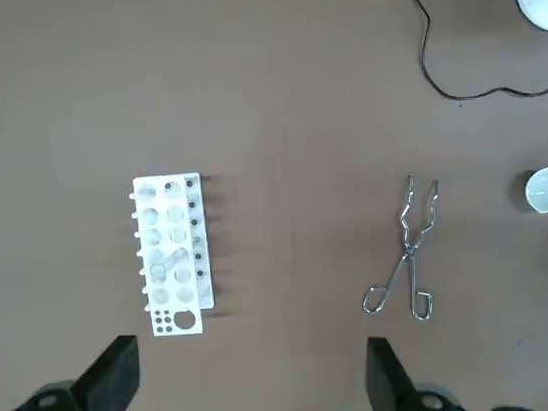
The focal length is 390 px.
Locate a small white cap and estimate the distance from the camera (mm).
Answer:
(547,190), 575 mm

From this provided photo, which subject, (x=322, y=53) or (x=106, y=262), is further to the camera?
(x=106, y=262)

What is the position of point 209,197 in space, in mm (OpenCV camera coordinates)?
(-101, -12, 611)

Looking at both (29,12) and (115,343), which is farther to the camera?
(29,12)

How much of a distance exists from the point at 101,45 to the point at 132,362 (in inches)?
22.69

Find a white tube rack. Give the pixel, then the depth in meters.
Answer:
(169, 255), 0.526 meters

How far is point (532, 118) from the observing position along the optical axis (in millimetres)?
582

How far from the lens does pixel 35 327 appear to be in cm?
64.9

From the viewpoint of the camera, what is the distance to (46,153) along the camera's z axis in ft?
2.000

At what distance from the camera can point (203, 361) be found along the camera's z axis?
64.9cm

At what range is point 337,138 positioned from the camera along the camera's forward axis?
594 mm

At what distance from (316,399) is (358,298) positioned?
0.195 meters

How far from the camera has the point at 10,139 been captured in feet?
1.995

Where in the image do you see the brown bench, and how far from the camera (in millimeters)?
[284, 90], 587 millimeters

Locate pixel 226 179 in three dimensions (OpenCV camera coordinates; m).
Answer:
(-0.074, -0.040, 0.607)

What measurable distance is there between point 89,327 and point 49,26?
478mm

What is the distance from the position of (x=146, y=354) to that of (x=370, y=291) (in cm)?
39.1

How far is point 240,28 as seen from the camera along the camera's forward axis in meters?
0.577

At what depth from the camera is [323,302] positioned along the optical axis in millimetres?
630

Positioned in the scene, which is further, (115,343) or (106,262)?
(106,262)
